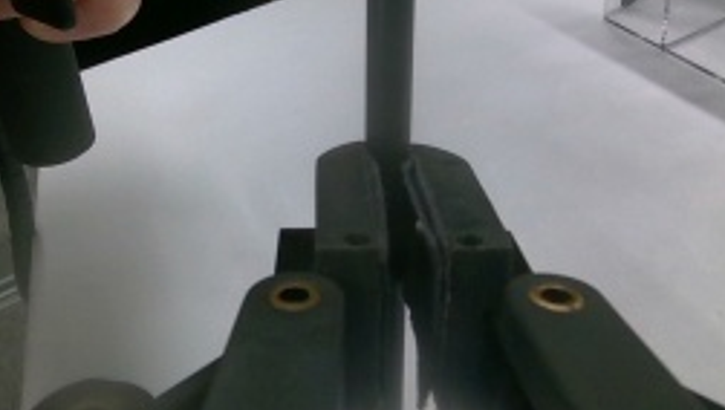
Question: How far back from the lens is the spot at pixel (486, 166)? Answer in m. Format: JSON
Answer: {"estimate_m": 0.261}

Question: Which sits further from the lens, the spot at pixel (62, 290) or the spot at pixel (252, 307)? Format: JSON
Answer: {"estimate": "spot at pixel (62, 290)"}

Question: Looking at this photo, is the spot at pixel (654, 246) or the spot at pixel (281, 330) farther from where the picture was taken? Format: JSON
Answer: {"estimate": "spot at pixel (654, 246)"}

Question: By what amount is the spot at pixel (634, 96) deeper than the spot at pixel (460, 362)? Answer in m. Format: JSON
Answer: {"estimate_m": 0.193}

